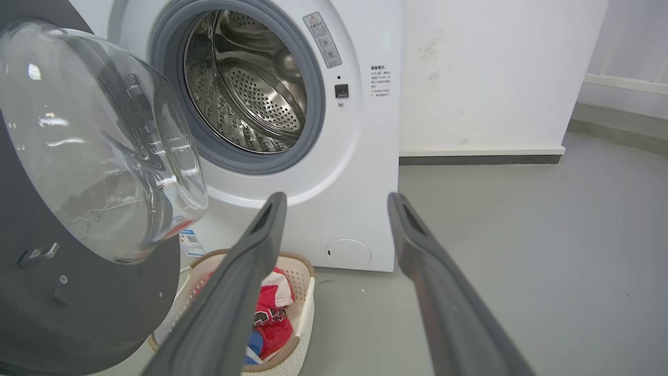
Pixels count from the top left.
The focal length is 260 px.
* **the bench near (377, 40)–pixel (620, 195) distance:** Not found
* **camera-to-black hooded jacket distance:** Can't see any black hooded jacket
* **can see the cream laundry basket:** Yes
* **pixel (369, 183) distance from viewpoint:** 511 mm
